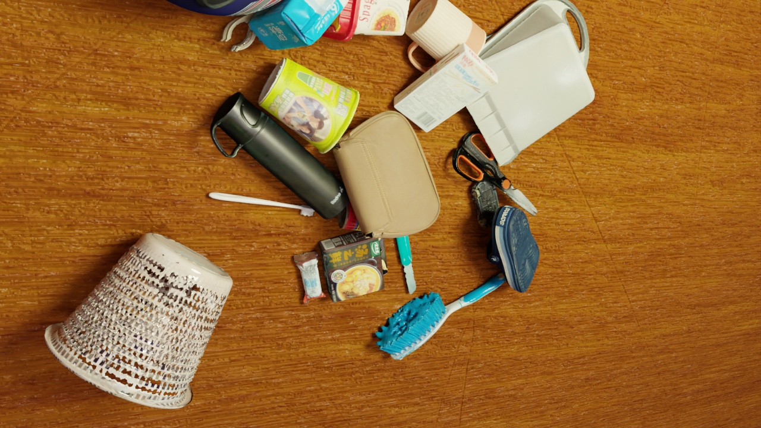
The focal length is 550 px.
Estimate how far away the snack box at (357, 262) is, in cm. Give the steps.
Edge pixels: (324, 271), (385, 257)
Actual span parallel to the image plane ≈ 11.6 cm
Apparent span = √((385 - 324)² + (271 - 257)²) = 63 px
Depth = focal length × actual span / apparent span = 550 × 11.6 / 63 = 101.3 cm
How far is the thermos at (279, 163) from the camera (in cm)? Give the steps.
Edge pixels: (216, 111), (340, 213)
Actual span parallel to the image plane ≈ 25.3 cm
Apparent span = √((340 - 216)² + (213 - 111)²) = 161 px
Depth = focal length × actual span / apparent span = 550 × 25.3 / 161 = 86.4 cm
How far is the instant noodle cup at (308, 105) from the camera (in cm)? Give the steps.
Edge pixels: (266, 81), (348, 126)
Actual span parallel to the image plane ≈ 14.1 cm
Apparent span = √((348 - 266)² + (126 - 81)²) = 94 px
Depth = focal length × actual span / apparent span = 550 × 14.1 / 94 = 82.5 cm
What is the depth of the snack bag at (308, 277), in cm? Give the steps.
Edge pixels: (304, 253), (314, 298)
Actual span parallel to the image plane ≈ 8.4 cm
Apparent span = √((314 - 304)² + (298 - 253)²) = 46 px
Depth = focal length × actual span / apparent span = 550 × 8.4 / 46 = 100.4 cm
